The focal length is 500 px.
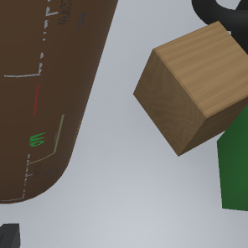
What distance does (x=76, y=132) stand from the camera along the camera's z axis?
6.51 inches

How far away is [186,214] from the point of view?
0.199 meters

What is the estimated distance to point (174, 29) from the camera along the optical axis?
24.6 centimetres

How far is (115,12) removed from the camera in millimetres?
242

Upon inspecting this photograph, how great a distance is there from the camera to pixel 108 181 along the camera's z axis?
199mm

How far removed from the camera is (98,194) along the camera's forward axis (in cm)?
19.5

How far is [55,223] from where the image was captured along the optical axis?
0.186 meters

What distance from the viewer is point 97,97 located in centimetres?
21.7

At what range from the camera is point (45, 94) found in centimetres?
12.1
